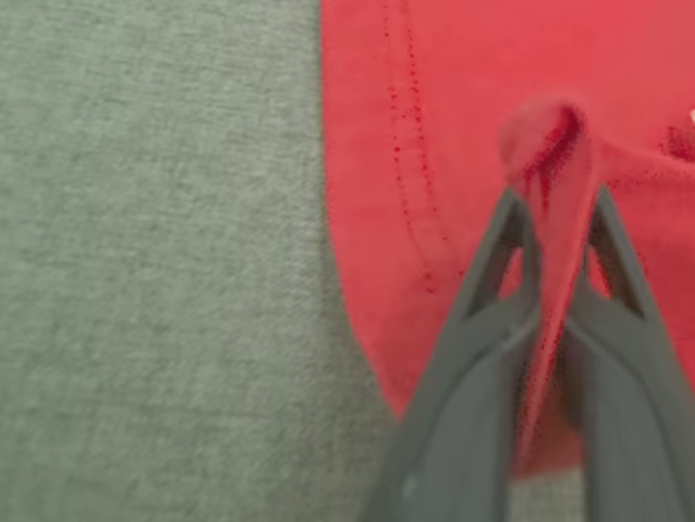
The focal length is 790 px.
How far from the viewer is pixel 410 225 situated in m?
0.126

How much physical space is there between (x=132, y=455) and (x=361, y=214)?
0.149 ft

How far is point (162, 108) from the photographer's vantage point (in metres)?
0.140

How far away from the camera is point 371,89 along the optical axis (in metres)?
0.143

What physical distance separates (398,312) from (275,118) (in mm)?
44

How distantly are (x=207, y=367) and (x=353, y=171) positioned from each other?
0.125ft

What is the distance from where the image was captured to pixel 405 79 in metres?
0.144

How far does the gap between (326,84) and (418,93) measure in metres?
0.017

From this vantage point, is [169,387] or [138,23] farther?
[138,23]

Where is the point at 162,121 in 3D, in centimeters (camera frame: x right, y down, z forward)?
(-3.0, -2.4, 13.8)

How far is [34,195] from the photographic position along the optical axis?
12.9cm

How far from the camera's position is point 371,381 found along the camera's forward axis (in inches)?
4.70

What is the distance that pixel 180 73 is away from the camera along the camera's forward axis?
14.4 cm

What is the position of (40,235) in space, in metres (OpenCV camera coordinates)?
(-0.043, -0.004, 0.126)

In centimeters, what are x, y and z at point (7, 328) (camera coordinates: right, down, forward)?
(-4.4, 0.8, 11.9)

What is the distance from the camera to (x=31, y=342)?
0.389 ft

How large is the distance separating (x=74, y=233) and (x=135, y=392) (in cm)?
2.7

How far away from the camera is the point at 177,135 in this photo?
0.137 metres

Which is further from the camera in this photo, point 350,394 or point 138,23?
point 138,23

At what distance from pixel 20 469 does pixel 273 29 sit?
0.083 metres

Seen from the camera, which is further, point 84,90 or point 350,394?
point 84,90
